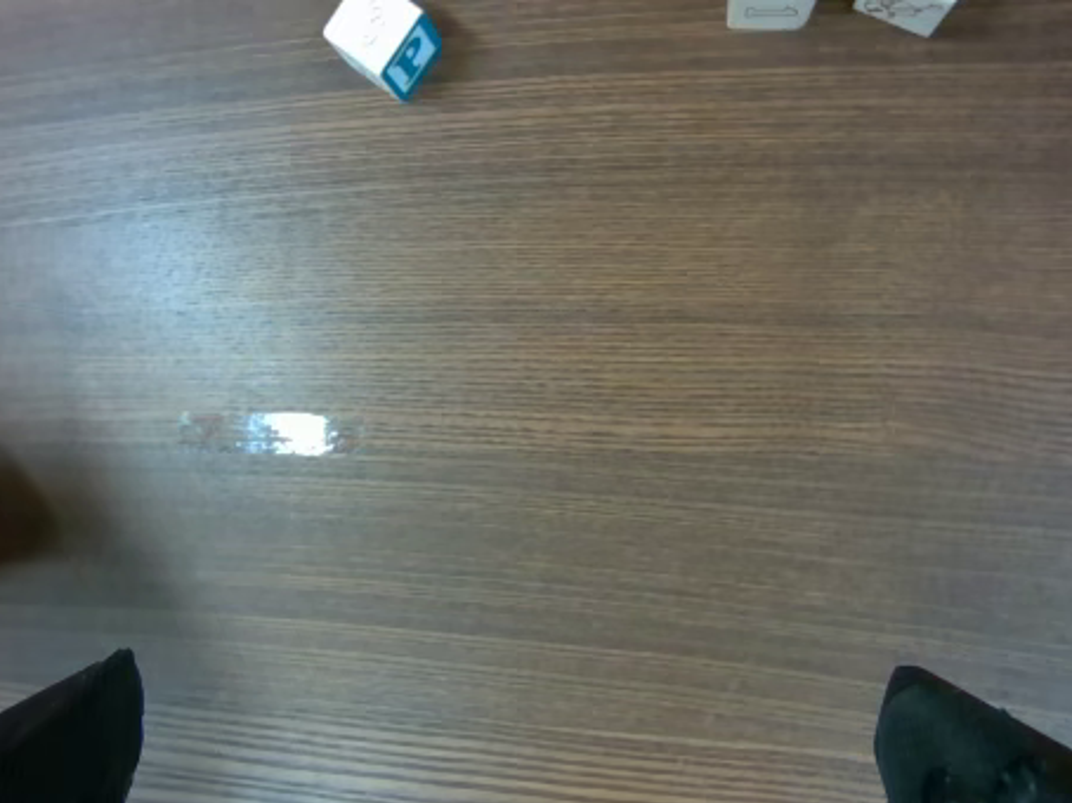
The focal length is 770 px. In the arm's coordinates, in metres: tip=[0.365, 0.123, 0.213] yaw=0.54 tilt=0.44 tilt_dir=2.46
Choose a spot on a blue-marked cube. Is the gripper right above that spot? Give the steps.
Blue-marked cube: at (383, 36)
Spot straight below the gripper: (599, 498)
Error right in the picture ≈ -0.083 m
Error up in the picture ≈ 0.182 m
Picture right, in the arm's axes = (cos(yaw), sin(yaw)) = (cos(0.54), sin(0.54)) = (0.858, 0.514)
Picture up, in the arm's axes = (-sin(yaw), cos(yaw)) = (-0.514, 0.858)
Move = error right × picture right + error up × picture up = -0.083 × (0.858, 0.514) + 0.182 × (-0.514, 0.858) = (-0.165, 0.113) m
New position = tip + move = (0.365, 0.123) + (-0.165, 0.113) = (0.200, 0.236) m
Length of the move = √((-0.165)² + 0.113²) = 0.200 m
Lined up (within 0.02 m)? 0.200 ≥ 0.02, so no
